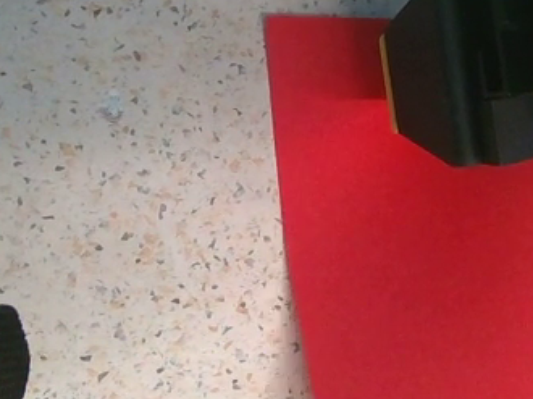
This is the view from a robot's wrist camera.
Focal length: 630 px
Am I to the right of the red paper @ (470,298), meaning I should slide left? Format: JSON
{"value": false}
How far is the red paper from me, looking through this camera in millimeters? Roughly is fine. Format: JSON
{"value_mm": 247}
